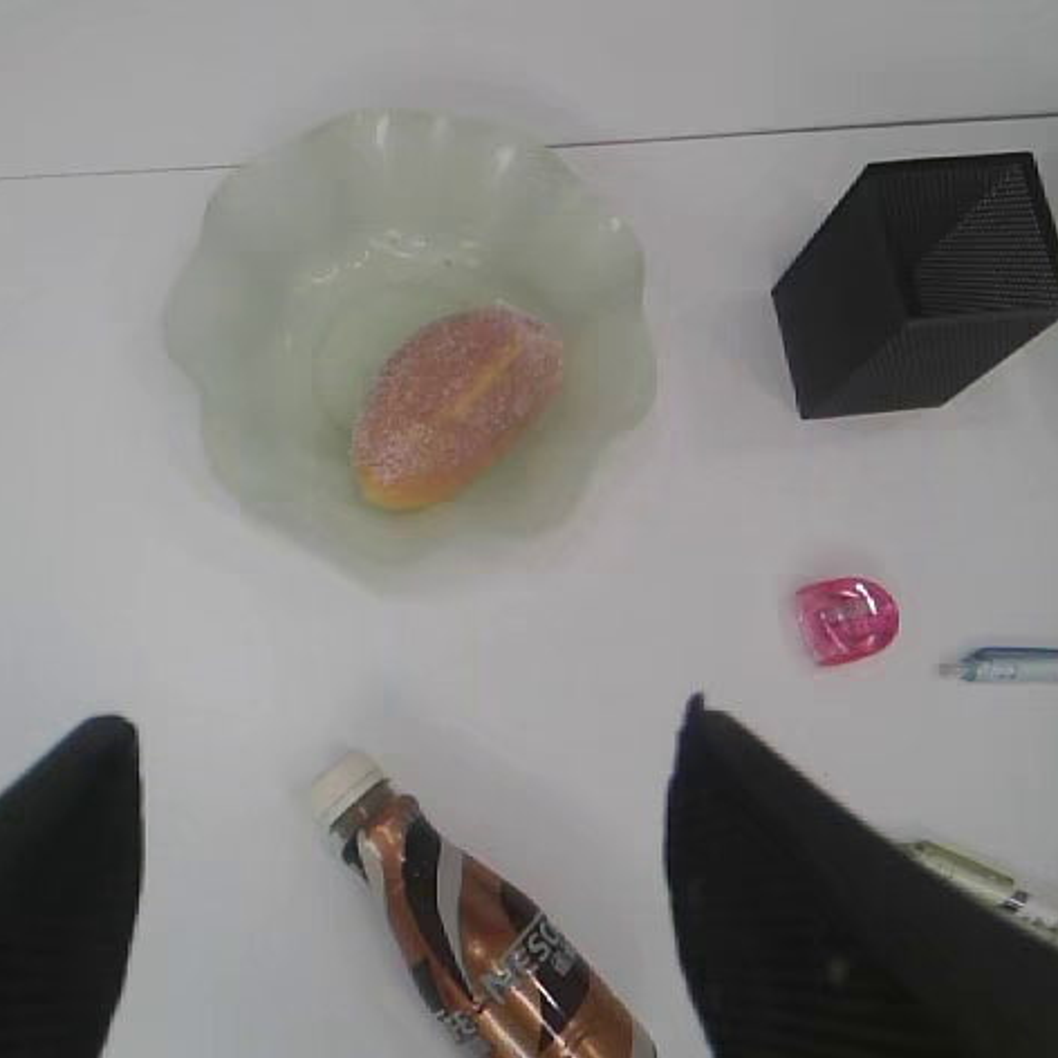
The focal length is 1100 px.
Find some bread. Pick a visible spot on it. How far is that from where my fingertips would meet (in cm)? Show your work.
Where the fingertips would meet: pixel (405, 790), depth ≈ 12.0 cm
Bread: pixel (456, 397), depth ≈ 46.8 cm
Ahead = object depth - fingertip depth = 46.8 - 12.0 = 34.8 cm
Right of the fingertips ≈ 2.8 cm
Down from the fingertips ≈ -7.5 cm
Distance = sqrt(ahead^2 + right^2 + down^2) = sqrt(34.8^2 + 2.8^2 + (-7.5)^2) = 35.7 cm
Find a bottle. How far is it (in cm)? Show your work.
Pixel: (500, 976)
Edge pixels: (417, 986), (522, 895)
Apparent size = sqrt((522 - 417)^2 + (986 - 895)^2) = 139 px
Actual size ≈ 5.2 cm
Distance from the camera = focal length * actual size / apparent size = 1100 * 5.2 / 139 = 41.2 cm
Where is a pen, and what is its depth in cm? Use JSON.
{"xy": [994, 662], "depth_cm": 49.5}
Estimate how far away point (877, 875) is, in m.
0.086
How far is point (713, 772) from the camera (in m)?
0.104
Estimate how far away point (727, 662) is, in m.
0.500
